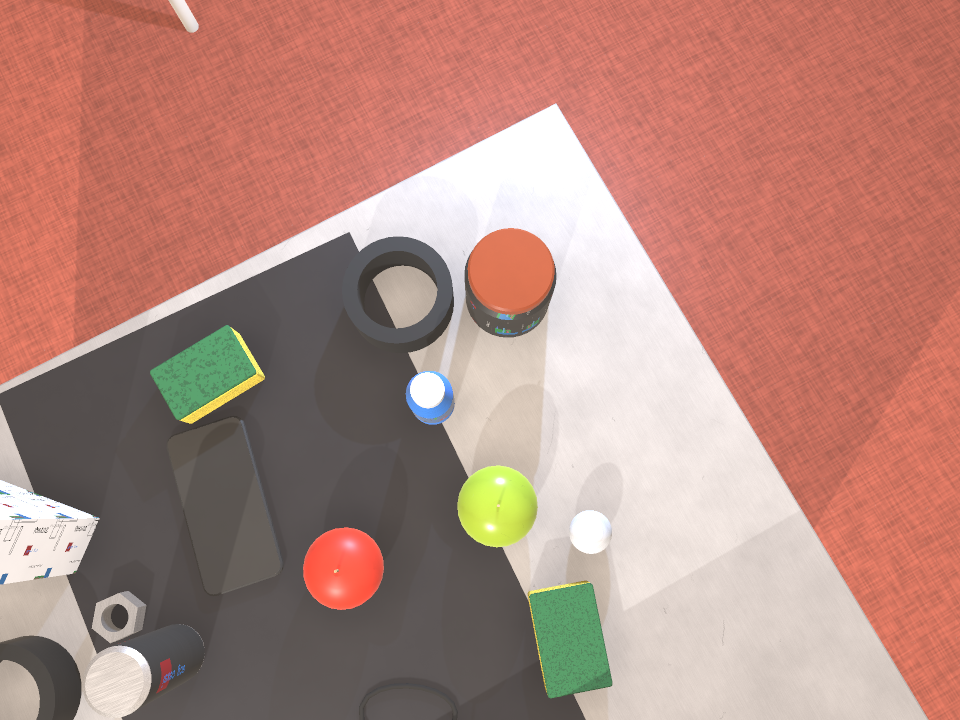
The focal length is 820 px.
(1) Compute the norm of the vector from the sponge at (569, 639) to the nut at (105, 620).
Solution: ~42.6 cm
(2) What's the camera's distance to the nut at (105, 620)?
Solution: It's roughly 75.5 cm from the lens.
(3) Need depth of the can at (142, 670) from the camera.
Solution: Close to 63.1 cm.
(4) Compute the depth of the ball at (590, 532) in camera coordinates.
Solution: The depth is 74.3 cm.
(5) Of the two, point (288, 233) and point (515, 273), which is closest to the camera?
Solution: Point (515, 273), it seems.
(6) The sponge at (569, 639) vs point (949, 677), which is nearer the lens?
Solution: Should be the sponge at (569, 639).
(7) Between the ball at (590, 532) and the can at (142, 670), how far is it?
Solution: About 38.6 cm, straight-line.
